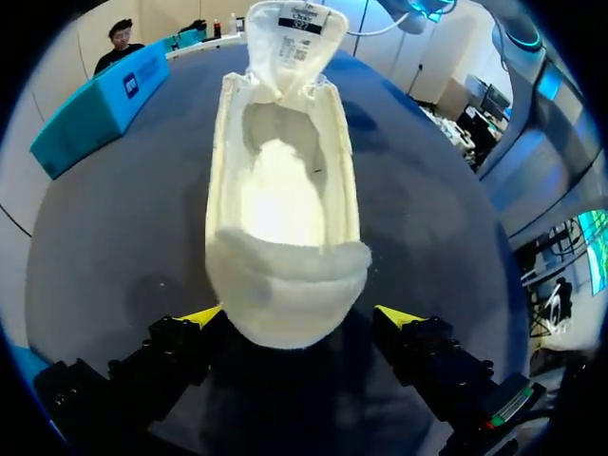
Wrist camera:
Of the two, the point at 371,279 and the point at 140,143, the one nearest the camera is the point at 371,279.
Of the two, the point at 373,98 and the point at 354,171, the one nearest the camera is the point at 354,171.
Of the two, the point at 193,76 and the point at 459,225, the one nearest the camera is the point at 459,225.
